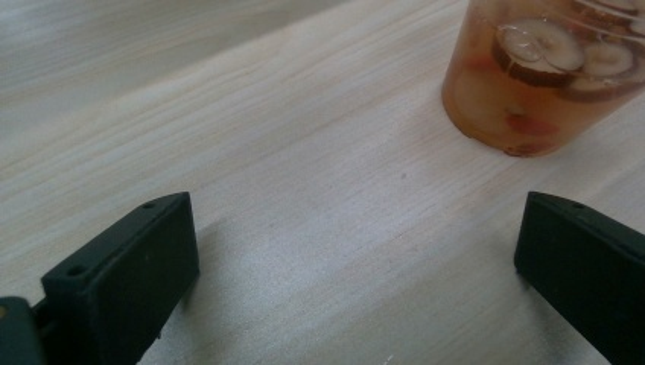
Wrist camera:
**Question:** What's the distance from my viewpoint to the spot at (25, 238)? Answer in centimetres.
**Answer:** 10cm.

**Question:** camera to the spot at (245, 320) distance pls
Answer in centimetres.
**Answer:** 9cm.

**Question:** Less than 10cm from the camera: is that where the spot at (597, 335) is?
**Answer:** Yes.

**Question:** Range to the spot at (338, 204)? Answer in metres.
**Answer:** 0.11m.

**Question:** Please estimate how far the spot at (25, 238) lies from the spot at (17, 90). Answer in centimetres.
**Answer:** 7cm.

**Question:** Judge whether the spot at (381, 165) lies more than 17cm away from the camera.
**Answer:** No.

